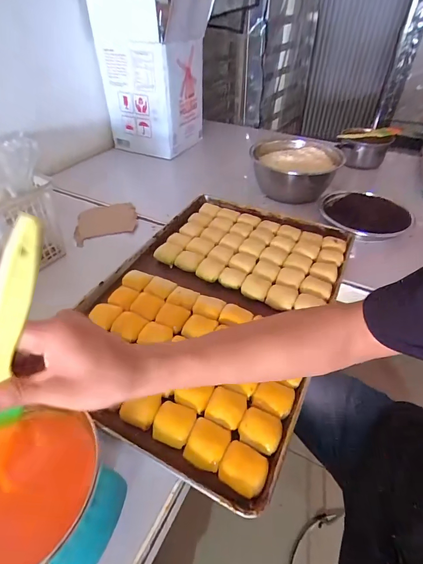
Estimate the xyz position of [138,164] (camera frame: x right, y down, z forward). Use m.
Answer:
(-0.262, -0.422, 1.125)

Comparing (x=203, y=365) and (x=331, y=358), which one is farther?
(x=331, y=358)

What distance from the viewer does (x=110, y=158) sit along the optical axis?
1096mm

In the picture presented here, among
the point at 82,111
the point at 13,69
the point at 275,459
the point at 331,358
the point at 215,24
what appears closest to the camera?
the point at 331,358

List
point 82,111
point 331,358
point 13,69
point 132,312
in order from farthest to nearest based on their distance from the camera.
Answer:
1. point 82,111
2. point 13,69
3. point 132,312
4. point 331,358

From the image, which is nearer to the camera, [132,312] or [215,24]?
[132,312]

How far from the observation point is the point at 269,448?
38.3 centimetres

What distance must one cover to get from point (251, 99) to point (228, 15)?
11.95 inches

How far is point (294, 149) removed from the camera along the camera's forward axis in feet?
3.025

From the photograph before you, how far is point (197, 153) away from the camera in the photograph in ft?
3.858

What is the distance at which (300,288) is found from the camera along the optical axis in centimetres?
57.9

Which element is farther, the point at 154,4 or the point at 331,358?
the point at 154,4

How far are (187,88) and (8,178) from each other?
61.8 cm

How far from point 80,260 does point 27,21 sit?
23.81 inches

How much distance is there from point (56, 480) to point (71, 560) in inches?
3.24

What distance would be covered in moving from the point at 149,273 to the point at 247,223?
0.268 meters

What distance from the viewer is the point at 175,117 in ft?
3.202

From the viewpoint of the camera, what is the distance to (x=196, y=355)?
11.09 inches

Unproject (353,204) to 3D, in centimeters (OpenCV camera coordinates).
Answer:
(37.1, -20.3, 81.9)

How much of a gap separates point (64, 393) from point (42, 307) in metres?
0.552

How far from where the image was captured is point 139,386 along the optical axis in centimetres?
25.4

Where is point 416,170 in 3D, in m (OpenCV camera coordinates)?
(0.738, -0.399, 1.126)

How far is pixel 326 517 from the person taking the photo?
0.823 meters
